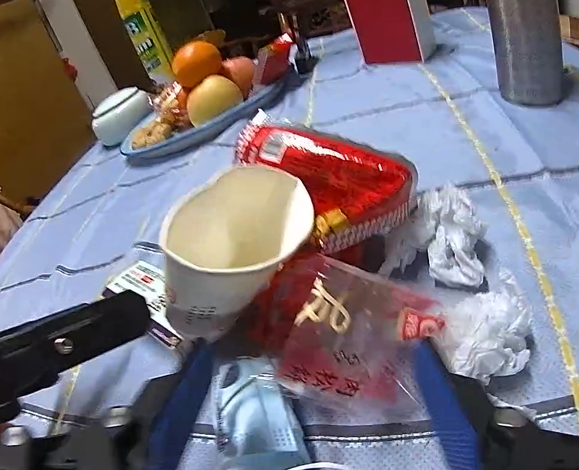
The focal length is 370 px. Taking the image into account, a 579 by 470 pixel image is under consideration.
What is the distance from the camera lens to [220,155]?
0.414m

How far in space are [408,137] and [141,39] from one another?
602 mm

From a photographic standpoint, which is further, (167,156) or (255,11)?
(255,11)

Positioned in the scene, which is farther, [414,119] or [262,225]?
[414,119]

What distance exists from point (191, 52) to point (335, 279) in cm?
46.7

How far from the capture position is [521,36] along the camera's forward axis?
25.4 centimetres

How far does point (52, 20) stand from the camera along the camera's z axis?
6.341ft

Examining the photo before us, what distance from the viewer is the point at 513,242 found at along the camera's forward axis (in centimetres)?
18.7

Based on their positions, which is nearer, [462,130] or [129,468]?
[129,468]

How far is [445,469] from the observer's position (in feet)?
0.384

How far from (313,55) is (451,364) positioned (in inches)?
26.46

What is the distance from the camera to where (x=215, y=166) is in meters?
0.398

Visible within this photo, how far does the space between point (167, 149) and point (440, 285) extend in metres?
0.422

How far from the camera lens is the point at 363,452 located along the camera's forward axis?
0.447 ft

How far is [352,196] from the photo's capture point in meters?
0.187

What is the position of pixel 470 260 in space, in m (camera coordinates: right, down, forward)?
(0.093, 0.013, 0.175)

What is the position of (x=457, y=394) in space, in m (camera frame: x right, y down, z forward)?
(0.043, 0.041, 0.083)
